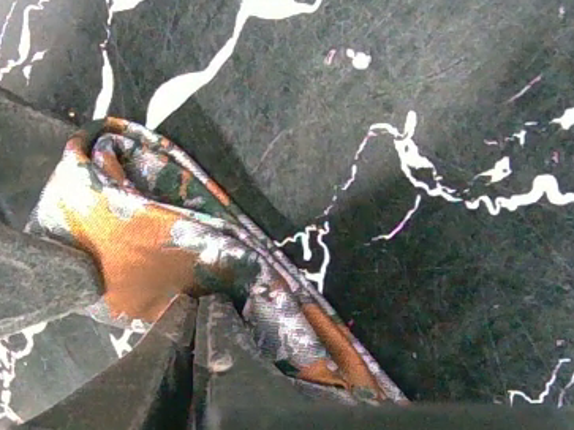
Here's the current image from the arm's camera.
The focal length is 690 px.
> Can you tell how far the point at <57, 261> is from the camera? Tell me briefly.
The z-distance from the camera to the point at <57, 261> is 0.128 metres.
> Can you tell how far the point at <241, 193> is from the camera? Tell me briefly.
The z-distance from the camera to the point at <241, 193> is 0.151 metres.
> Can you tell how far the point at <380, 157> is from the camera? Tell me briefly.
The z-distance from the camera to the point at <380, 157> is 0.131 metres.
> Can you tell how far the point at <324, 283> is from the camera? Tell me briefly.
The z-distance from the camera to the point at <324, 283> is 0.145 metres.
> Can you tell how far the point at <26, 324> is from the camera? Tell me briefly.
The z-distance from the camera to the point at <26, 324> is 0.134 metres.
